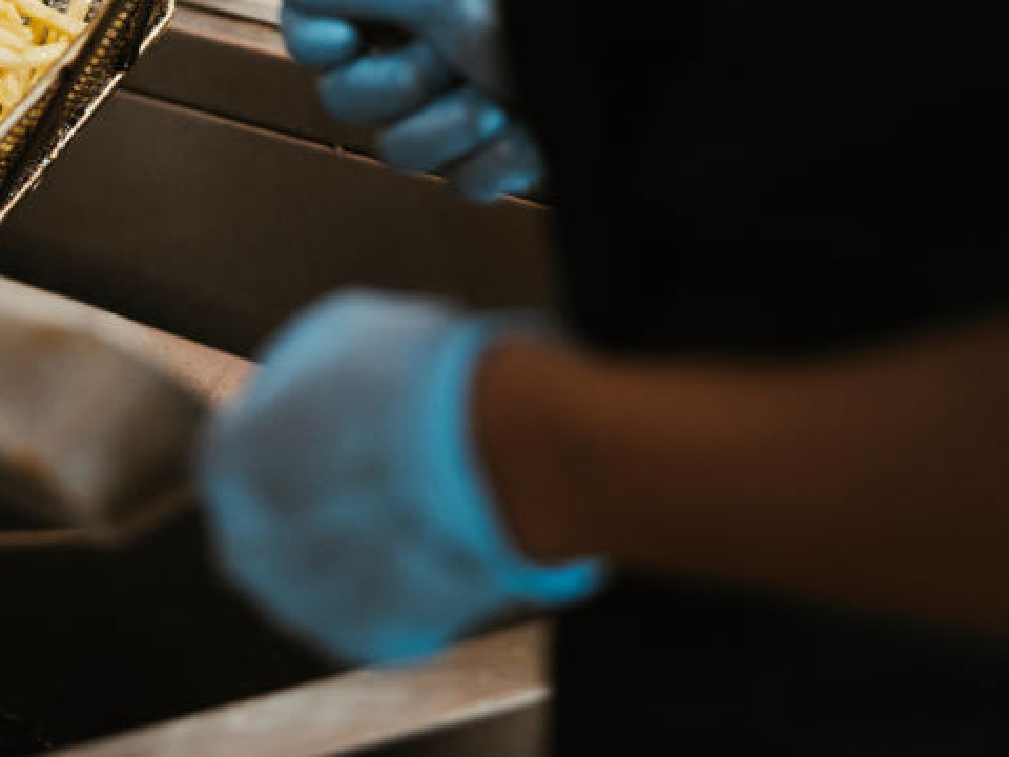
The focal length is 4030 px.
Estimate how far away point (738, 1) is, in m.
0.93
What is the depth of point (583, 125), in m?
0.99
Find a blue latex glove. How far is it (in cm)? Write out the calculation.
Location: (371, 482)
Edges: (310, 310), (429, 648)
Apparent size = √((429 - 310)² + (648 - 310)²) = 358 px
Actual size ≈ 8.9 cm
Depth = focal length × actual size / apparent size = 4030 × 8.9 / 358 = 100.2 cm
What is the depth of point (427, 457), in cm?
96.4
